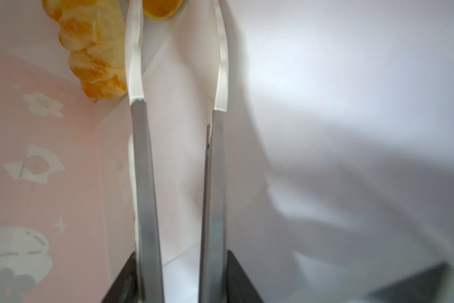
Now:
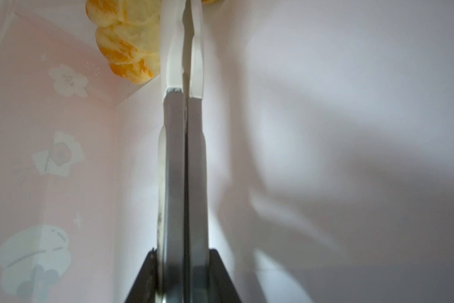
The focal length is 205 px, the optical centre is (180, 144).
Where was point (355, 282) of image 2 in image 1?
[322, 244]
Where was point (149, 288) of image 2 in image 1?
on the gripper
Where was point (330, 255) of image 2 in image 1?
[301, 223]
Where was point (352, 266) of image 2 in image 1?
[319, 230]
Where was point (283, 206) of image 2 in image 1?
[259, 184]
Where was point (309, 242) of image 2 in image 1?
[283, 213]
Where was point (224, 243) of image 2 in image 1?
hidden
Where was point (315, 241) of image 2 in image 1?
[288, 212]
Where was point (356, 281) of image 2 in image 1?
[323, 243]
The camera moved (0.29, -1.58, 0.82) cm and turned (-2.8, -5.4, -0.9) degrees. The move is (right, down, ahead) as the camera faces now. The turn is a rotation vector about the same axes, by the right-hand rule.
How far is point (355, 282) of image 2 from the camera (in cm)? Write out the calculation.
Match in image 1: (322, 244)
Lens distortion: small, but non-square pixels can throw off triangulation
Depth ≈ 10.0 cm
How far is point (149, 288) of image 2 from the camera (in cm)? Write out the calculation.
Match in image 1: it moves with the camera, so can't triangulate
Depth ≈ 6.7 cm
